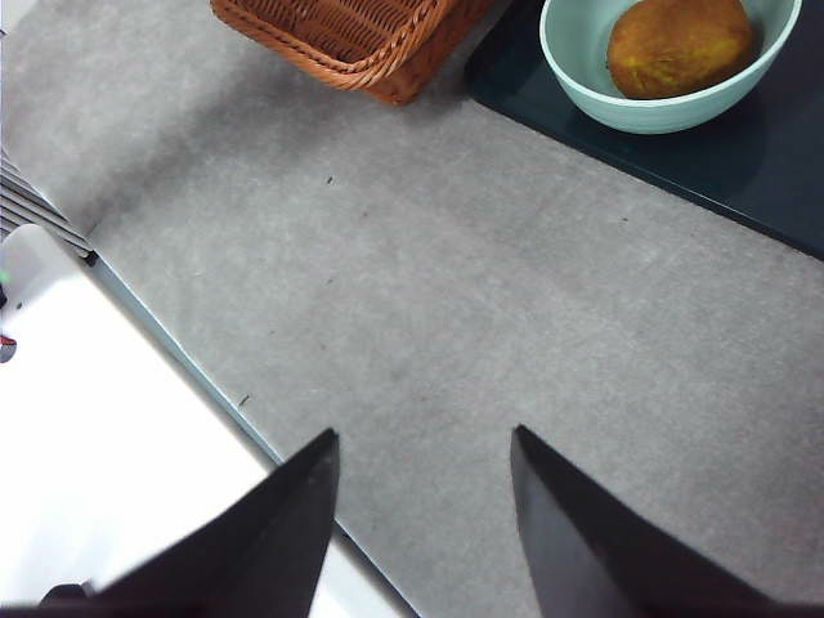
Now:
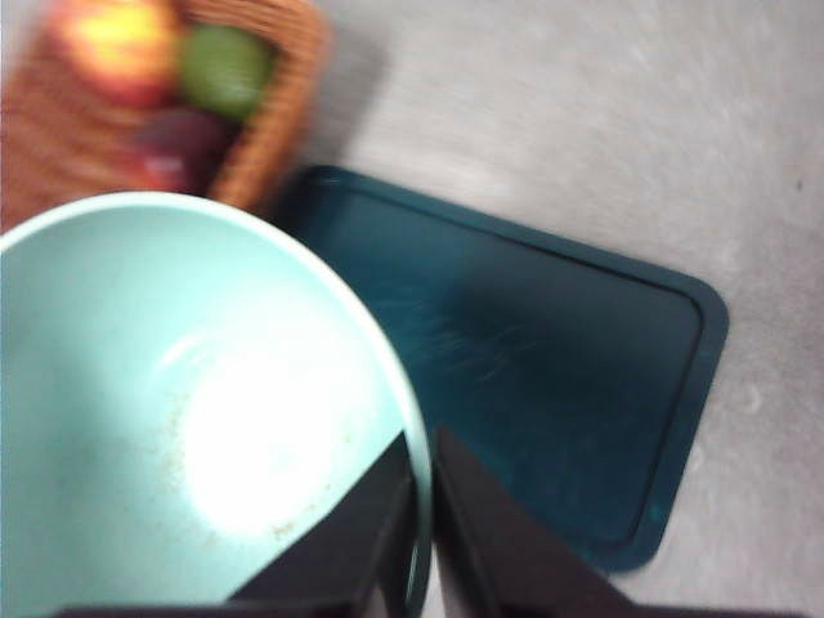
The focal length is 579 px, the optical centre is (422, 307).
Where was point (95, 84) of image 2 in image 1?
out of view
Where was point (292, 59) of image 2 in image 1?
out of view
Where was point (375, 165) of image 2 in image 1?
out of view
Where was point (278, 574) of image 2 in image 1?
on the gripper
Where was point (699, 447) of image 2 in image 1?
out of view
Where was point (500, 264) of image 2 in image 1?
out of view
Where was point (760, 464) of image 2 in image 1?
out of view
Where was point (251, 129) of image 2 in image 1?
out of view
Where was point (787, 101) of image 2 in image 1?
out of view
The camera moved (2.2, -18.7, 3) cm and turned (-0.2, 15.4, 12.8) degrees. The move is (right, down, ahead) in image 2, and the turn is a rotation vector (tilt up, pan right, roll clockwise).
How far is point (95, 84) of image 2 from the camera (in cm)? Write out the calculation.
Same point in image 1: out of view, so can't triangulate
Depth ≈ 36.2 cm
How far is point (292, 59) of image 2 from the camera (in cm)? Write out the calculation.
Same point in image 1: out of view, so can't triangulate
Depth ≈ 32.7 cm
